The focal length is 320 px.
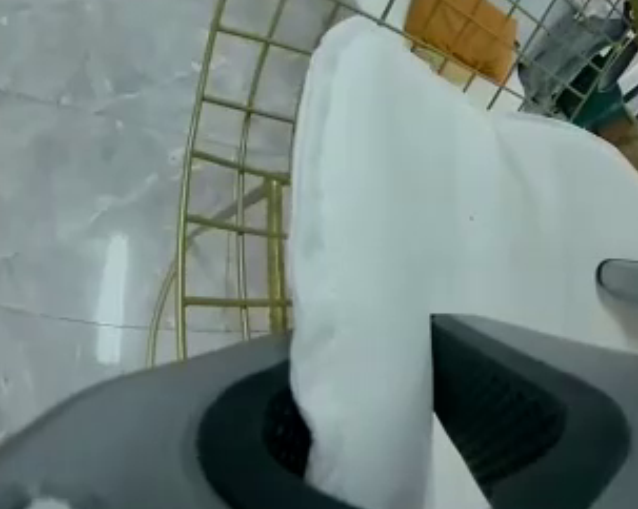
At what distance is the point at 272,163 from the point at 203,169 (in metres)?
0.174

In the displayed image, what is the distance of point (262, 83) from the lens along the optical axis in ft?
2.695

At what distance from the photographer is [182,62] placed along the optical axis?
2.381 ft

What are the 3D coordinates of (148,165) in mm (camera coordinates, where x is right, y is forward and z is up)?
(-353, 623, 163)

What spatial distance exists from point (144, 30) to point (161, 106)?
0.904 feet

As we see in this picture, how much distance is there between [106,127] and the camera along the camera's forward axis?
60.1 cm

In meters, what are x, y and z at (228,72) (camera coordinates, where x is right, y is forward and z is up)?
(-0.268, 0.779, 0.474)

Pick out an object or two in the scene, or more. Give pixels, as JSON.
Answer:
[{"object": "cushion", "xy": [436, 224]}]

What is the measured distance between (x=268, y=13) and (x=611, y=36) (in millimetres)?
2123

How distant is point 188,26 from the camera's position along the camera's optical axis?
2.520ft

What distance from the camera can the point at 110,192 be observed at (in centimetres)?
57.6

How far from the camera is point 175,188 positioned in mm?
641

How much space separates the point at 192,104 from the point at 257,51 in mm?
303

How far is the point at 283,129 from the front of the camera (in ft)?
2.667

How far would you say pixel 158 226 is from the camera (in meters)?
0.603
